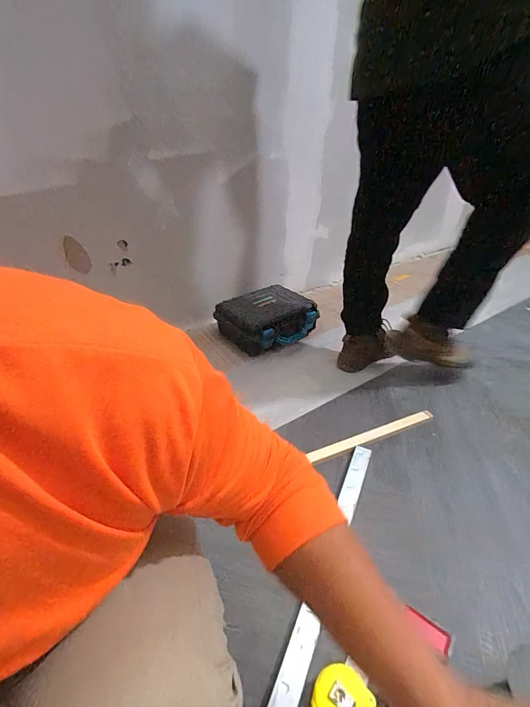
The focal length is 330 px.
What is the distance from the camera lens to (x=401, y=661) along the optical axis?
23.4cm

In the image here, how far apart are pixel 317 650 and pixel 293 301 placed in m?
0.99

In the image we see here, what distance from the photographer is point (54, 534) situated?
7.02 inches

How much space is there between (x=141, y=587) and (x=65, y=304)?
0.22 metres

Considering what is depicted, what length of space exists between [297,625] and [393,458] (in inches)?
17.02

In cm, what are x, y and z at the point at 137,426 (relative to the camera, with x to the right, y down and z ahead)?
(-7.2, 4.1, 18.8)

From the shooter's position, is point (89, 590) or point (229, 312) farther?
point (229, 312)

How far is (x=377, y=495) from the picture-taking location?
75.5 centimetres

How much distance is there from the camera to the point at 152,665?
0.730 ft

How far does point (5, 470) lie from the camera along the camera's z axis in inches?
6.18

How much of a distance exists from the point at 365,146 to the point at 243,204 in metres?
0.61

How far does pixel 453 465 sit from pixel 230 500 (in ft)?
2.40

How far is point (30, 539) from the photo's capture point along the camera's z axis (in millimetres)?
172

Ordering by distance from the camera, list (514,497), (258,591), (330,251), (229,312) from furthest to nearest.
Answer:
1. (330,251)
2. (229,312)
3. (514,497)
4. (258,591)

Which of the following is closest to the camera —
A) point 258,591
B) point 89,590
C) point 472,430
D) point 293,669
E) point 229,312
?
point 89,590

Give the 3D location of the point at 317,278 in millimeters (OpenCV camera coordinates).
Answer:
(274, -391, 1738)

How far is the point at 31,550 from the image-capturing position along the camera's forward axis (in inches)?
6.87

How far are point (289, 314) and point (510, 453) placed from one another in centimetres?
76.2

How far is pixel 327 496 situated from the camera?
33.4 centimetres

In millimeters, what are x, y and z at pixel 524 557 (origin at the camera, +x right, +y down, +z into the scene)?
(510, 401, 652)

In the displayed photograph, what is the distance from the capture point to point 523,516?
0.72m

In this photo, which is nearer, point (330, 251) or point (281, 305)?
point (281, 305)

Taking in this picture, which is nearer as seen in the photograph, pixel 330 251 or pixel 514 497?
pixel 514 497
